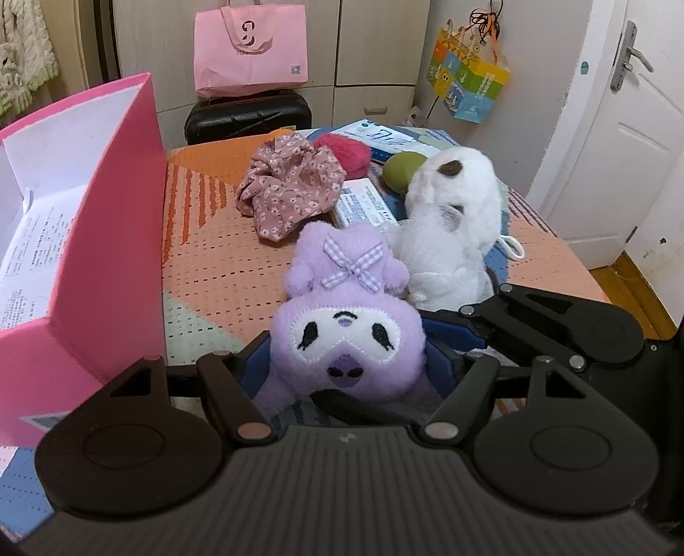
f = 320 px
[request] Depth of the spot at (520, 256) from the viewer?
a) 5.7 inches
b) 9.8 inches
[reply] b) 9.8 inches
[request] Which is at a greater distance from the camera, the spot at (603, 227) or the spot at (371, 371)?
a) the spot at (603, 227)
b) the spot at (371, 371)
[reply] a) the spot at (603, 227)
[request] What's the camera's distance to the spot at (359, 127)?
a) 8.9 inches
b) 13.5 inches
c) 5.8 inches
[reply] b) 13.5 inches
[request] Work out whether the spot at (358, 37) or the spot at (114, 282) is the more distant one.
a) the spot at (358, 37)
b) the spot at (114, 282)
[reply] a) the spot at (358, 37)
